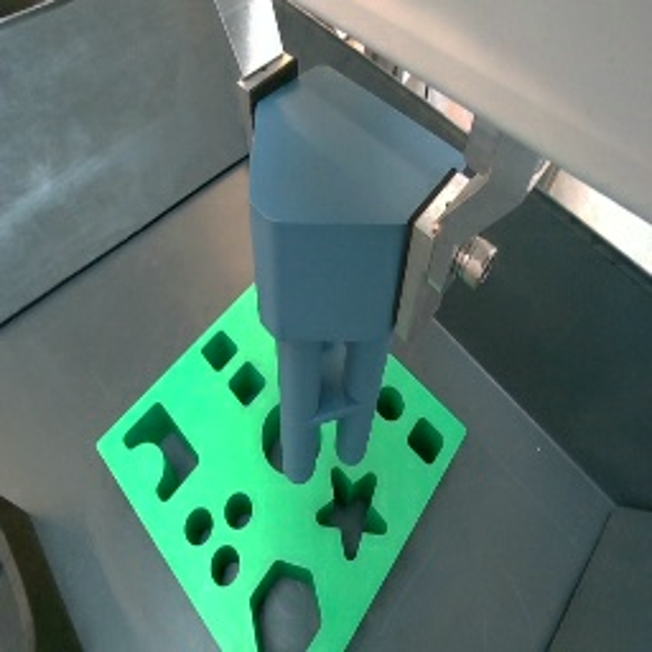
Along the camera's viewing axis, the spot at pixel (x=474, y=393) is 42.4 centimeters out.
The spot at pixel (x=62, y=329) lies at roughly 43.8 centimeters from the camera.
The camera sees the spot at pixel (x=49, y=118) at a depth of 41.2 centimeters.
